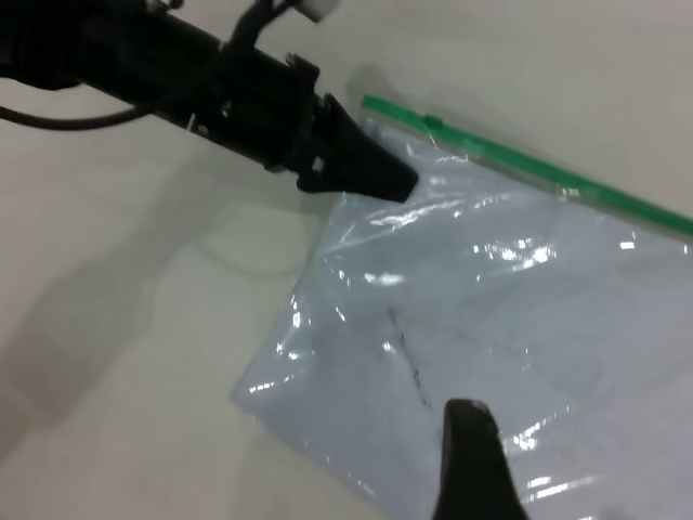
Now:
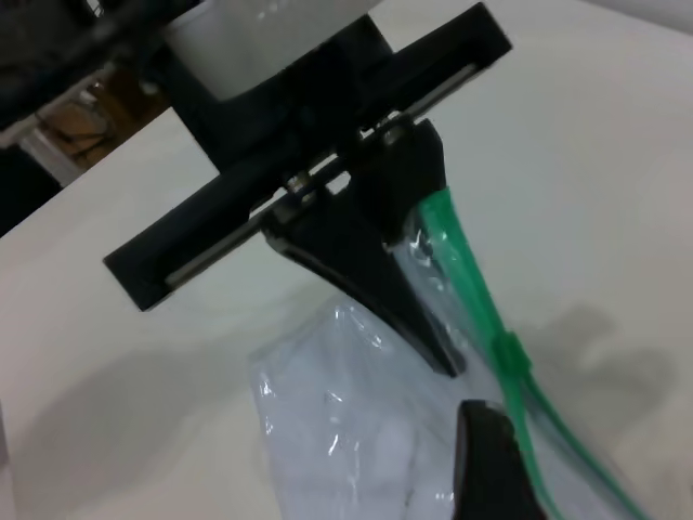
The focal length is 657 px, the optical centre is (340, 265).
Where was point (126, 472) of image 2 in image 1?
[91, 423]
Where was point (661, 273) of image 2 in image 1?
[467, 98]
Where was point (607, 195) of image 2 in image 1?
[410, 53]
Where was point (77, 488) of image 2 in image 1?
[49, 456]
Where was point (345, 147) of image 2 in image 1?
moved
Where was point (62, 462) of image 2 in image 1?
[23, 444]
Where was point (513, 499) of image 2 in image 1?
on the gripper
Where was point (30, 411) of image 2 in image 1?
out of view
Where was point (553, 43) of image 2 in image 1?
out of view
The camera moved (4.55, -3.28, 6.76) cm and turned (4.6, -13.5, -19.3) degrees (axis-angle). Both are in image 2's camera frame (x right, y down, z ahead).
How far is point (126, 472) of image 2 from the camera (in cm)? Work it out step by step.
Same point in image 1: (91, 423)
Lens distortion: small
Corrected for the turn = (91, 423) rotated by (-4.6, 13.5, 19.3) degrees = (207, 404)
Parallax in x = 207 - 126 = 81 px
Pixels from centre = 207 - 340 = -133 px
Depth = (focal length * move right - pixels from centre * move ahead) / parallax = (657 * 4.55 - (-133) * 6.76) / 81 = (2989.35 - (-899.08)) / 81 = 3888.43 / 81 = 48.0 cm
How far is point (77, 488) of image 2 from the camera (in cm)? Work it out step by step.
Same point in image 1: (49, 456)
Lens distortion: small
Corrected for the turn = (49, 456) rotated by (-4.6, 13.5, 19.3) degrees = (162, 419)
Parallax in x = 162 - 77 = 85 px
Pixels from centre = 162 - 340 = -178 px
Depth = (focal length * move right - pixels from centre * move ahead) / parallax = (657 * 4.55 - (-178) * 6.76) / 85 = (2989.35 - (-1203.28)) / 85 = 4192.63 / 85 = 49.3 cm
